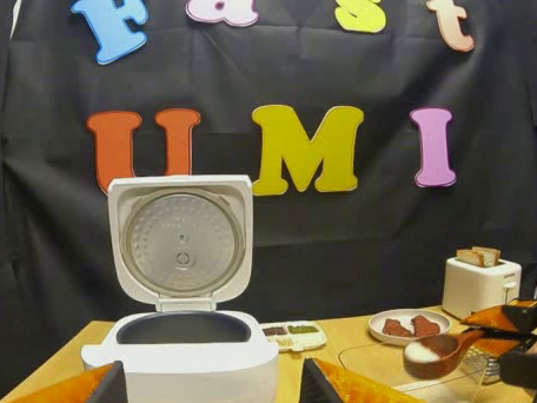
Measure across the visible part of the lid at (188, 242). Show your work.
Actual span ≈ 22.0 cm
Edges: (112, 242), (250, 242)
Span in the image = 250 - 112 = 138 px
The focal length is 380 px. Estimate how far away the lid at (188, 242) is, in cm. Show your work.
Distance = focal length · actual span / span in the image = 380 · 22.0 / 138 = 60.6 cm
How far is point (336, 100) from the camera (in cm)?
100.9
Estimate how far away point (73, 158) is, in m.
0.979
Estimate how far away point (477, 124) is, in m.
1.014
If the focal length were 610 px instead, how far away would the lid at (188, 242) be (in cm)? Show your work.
Distance = focal length · actual span / span in the image = 610 · 22.0 / 138 = 97.2 cm
